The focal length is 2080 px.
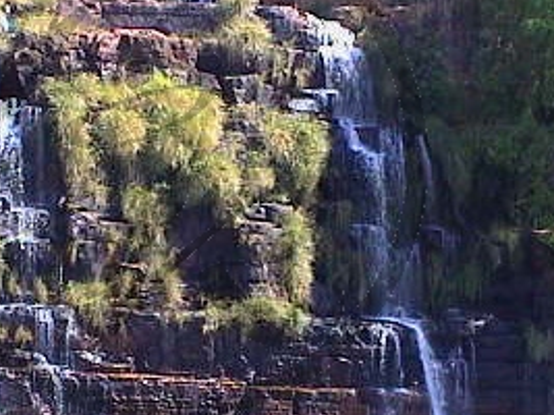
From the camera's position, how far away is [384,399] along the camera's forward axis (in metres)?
44.2

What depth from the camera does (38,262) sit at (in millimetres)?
43864

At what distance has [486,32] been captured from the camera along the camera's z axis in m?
53.9

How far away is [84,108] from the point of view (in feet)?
150

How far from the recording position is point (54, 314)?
42.9m

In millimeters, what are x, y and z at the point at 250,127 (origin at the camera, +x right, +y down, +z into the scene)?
(-607, -1799, 46943)

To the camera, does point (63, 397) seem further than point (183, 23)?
No

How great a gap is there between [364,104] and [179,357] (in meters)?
9.26

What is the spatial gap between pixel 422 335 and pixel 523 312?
3.58 m

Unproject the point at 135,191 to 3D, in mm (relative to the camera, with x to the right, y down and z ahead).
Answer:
(-3055, -336, 45093)

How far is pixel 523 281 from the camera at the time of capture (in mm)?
48453

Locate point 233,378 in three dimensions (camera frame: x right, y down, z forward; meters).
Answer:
(-0.91, 3.58, 43.73)

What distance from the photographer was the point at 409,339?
44.9 meters

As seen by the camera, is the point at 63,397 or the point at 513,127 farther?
the point at 513,127

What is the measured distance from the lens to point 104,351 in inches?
1696

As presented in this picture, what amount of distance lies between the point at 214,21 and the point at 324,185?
5.63 m

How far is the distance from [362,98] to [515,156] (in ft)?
12.7

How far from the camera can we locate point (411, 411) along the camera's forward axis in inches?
1750

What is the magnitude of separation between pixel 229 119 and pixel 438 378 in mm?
7537

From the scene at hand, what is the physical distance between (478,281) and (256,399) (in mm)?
6668
